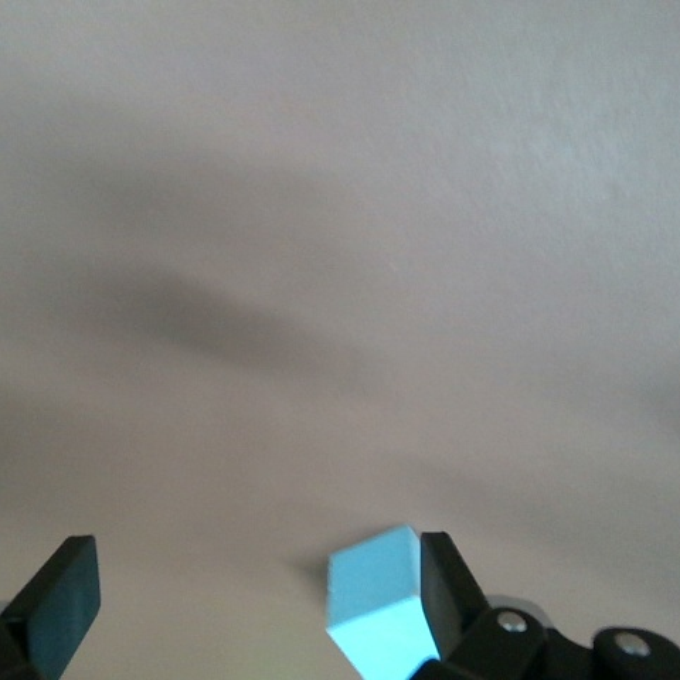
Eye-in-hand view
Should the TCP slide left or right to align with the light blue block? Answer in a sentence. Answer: To reach the light blue block, the hand has to go right.
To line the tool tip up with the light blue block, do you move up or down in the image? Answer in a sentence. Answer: Pointing the TCP at the light blue block means moving it in the image down.
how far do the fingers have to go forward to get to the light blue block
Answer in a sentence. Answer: The forward offset of the light blue block from the gripper's fingertips along the gripper's pointing direction is 124 millimetres.
